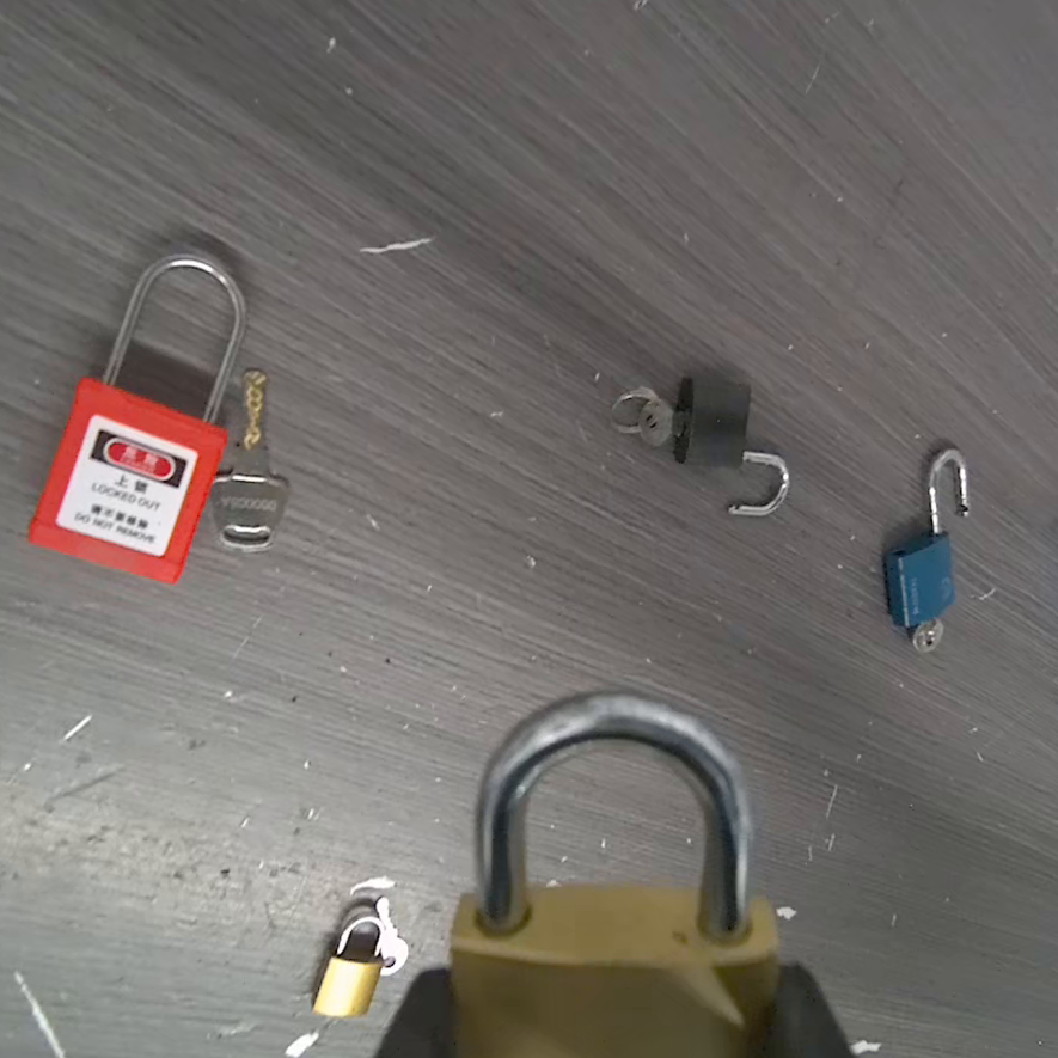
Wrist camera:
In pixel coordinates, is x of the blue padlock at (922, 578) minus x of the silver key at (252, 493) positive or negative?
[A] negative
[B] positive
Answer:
[B]
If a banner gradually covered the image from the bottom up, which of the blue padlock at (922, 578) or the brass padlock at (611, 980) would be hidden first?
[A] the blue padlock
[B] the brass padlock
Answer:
[B]
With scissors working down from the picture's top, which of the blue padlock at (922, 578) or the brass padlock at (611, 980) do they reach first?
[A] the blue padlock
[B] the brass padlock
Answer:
[A]
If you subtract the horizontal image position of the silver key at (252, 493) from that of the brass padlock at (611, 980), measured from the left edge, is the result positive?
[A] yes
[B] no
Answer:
[A]
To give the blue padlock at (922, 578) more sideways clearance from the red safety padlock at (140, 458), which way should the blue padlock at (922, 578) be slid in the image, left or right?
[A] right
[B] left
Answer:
[A]
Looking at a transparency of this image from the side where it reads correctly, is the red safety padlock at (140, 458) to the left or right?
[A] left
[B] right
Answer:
[A]
